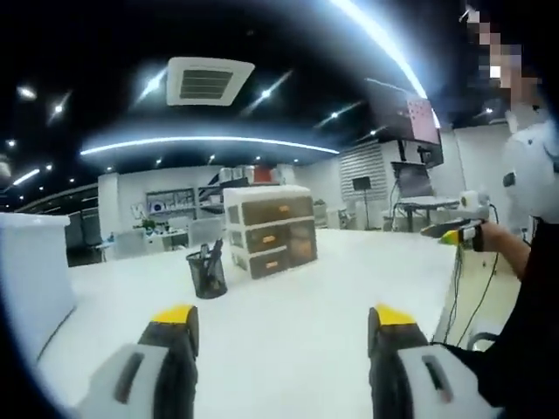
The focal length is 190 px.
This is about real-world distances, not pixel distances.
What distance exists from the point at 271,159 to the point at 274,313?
5919 mm

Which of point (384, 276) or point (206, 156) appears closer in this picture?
point (384, 276)

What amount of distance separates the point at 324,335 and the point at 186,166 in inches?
226.59

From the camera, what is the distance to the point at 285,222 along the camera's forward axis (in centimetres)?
49.9

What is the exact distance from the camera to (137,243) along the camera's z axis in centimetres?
173.2

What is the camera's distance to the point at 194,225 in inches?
79.88

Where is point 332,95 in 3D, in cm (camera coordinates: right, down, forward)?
(87.0, -222.0, 261.3)

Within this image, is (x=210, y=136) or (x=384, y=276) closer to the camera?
(x=384, y=276)

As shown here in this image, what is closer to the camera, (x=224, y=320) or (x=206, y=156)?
(x=224, y=320)

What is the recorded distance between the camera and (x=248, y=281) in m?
0.47

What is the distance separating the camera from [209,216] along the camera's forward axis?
4952 millimetres

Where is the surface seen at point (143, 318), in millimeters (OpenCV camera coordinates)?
(-287, 199, 258)

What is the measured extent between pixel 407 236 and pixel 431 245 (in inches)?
7.84

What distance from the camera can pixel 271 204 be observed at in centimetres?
47.2

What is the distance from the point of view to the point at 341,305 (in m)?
0.30

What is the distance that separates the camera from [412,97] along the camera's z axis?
2.451ft

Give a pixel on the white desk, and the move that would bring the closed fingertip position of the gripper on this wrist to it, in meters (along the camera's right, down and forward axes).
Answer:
(296, 314), offset (0.026, 0.112, 0.168)

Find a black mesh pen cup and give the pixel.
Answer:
(206, 272)

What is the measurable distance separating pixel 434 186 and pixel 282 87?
3.94 meters

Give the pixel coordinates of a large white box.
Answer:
(31, 279)
